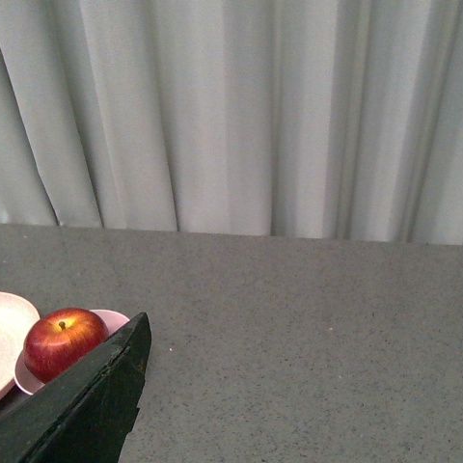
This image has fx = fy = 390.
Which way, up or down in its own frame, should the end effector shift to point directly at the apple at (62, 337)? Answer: down
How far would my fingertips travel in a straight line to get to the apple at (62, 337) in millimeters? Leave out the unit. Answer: 362
